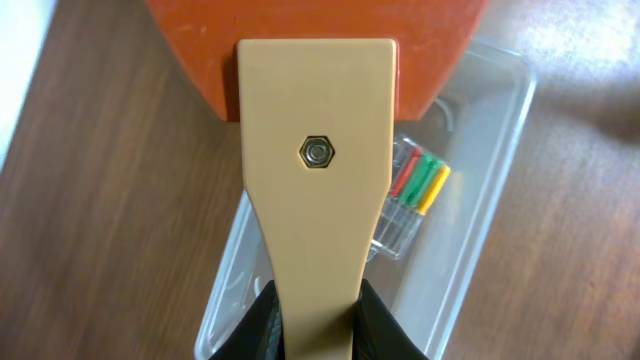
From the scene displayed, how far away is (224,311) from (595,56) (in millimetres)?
456

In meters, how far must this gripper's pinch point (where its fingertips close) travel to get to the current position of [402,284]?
0.281

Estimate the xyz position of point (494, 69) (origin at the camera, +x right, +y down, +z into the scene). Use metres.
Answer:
(0.141, -0.090, 0.262)

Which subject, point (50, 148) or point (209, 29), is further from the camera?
point (50, 148)

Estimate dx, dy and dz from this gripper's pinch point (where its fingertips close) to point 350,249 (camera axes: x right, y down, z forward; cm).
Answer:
(0.8, -1.7, -1.8)

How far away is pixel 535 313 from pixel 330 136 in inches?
15.35

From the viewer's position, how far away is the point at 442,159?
34.7 centimetres

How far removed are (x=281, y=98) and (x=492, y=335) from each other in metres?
0.387

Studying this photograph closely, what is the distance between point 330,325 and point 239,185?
0.946 feet

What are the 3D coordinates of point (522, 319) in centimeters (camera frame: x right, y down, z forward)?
(21.8, 14.9, 34.7)

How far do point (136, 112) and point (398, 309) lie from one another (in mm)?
360

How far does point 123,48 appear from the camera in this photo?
1.171 ft

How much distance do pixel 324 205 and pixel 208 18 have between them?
0.047 metres

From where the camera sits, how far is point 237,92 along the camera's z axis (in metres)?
0.071

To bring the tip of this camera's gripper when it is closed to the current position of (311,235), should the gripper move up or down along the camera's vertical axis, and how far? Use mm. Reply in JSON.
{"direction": "up", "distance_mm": 21}

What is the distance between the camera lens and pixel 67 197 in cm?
36.1

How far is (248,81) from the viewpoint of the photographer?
6.7 centimetres

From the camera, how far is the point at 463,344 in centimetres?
34.9

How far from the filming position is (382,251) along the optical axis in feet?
1.145

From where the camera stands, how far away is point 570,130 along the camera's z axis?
34.3 cm

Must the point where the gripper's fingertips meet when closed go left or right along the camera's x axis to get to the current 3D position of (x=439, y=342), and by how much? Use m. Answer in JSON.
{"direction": "right", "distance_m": 0.095}

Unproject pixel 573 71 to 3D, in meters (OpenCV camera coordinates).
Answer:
(0.269, -0.116, 0.342)

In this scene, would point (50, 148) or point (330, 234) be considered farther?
point (50, 148)

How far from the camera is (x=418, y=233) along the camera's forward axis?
0.349 m

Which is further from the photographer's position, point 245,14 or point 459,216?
point 459,216
